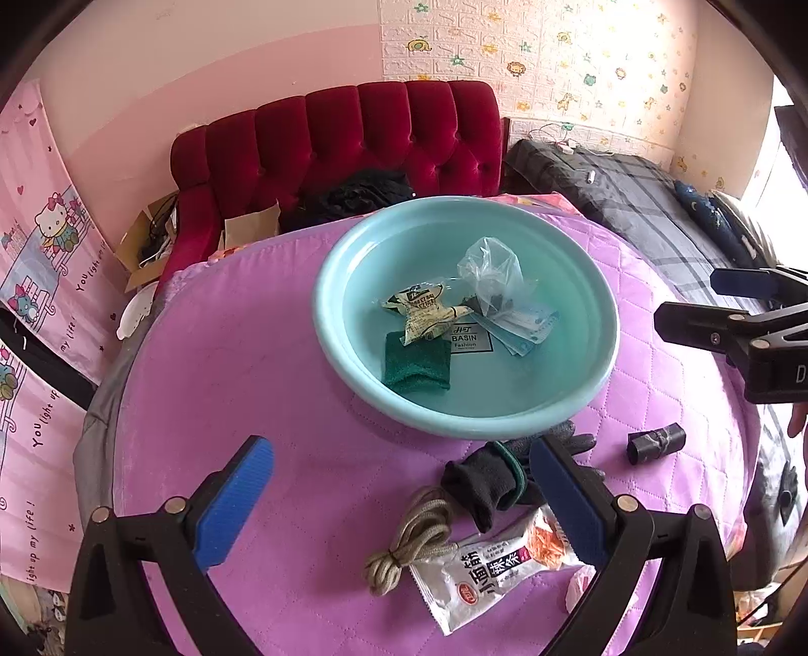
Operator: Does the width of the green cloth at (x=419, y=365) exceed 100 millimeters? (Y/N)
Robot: N
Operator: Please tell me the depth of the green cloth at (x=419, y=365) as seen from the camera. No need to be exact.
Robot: ~295 millimeters
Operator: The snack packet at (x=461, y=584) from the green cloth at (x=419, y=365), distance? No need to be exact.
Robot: ~201 millimeters
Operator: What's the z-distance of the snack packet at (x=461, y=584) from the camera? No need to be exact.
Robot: ~190 millimeters
